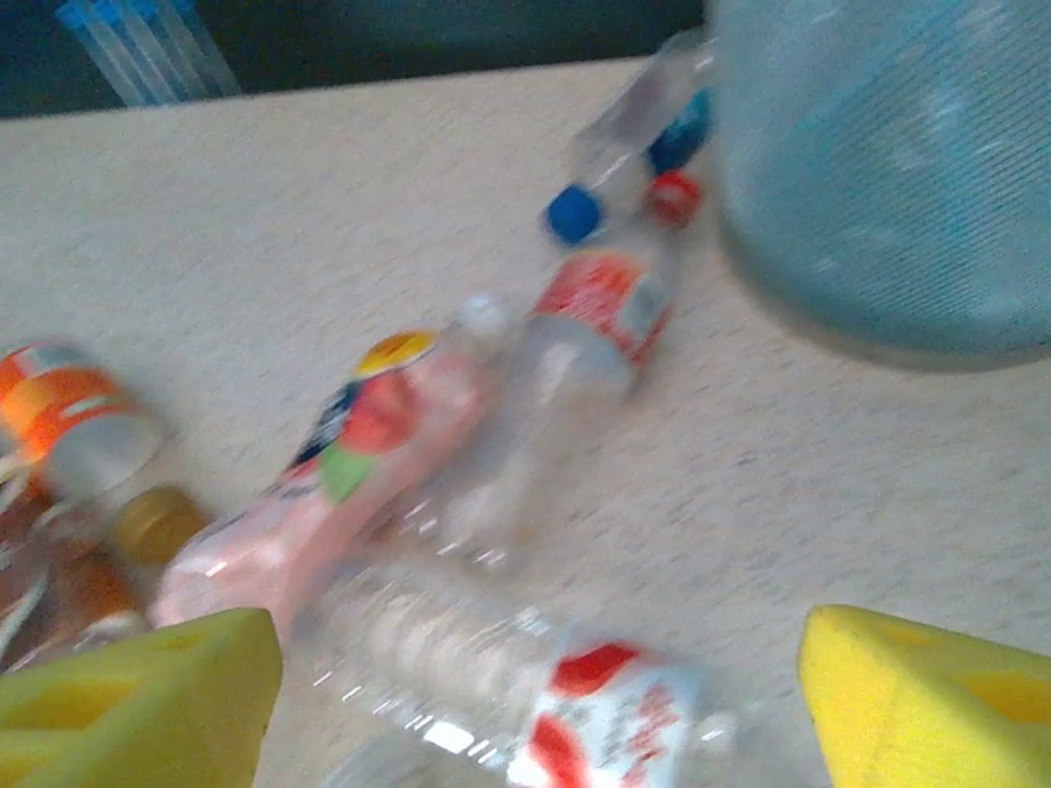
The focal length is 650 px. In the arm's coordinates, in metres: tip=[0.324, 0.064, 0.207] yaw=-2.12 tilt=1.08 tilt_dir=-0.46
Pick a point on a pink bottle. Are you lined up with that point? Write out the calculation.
Pink bottle: at (421, 389)
Going straight down, the gripper lands at: (610, 753)
Error right in the image ≈ -0.075 m
Error up in the image ≈ 0.150 m
Image right, in the arm's axes = (cos(yaw), sin(yaw)) = (cos(-2.12), sin(-2.12)) = (-0.522, -0.853)
Image up, in the arm's axes = (-sin(yaw), cos(yaw)) = (0.853, -0.522)
Move = error right × image right + error up × image up = -0.075 × (-0.522, -0.853) + 0.150 × (0.853, -0.522) = (0.167, -0.014) m
New position = tip + move = (0.324, 0.064) + (0.167, -0.014) = (0.491, 0.050) m
Length of the move = √(0.167² + (-0.014)²) = 0.168 m
Lined up (within 0.02 m)? 0.168 ≥ 0.02, so no
